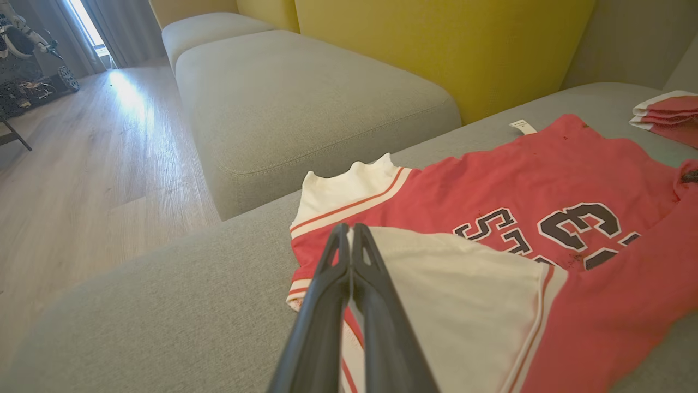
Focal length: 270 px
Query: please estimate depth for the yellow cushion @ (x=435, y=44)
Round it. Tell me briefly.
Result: 0.65 metres, roughly.
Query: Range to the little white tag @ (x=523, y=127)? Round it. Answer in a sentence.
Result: It's roughly 0.37 metres from the lens.
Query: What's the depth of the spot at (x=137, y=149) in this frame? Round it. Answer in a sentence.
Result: I'd say 1.26 metres.
